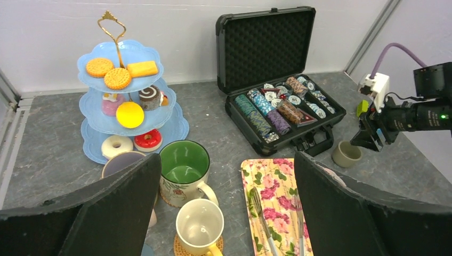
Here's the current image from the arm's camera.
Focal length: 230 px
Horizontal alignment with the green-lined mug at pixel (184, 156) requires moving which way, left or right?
left
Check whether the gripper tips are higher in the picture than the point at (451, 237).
yes
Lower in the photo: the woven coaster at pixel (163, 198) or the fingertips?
the woven coaster at pixel (163, 198)
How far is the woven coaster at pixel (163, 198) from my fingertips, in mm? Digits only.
399
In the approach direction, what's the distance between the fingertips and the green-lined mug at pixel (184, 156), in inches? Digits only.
7.8
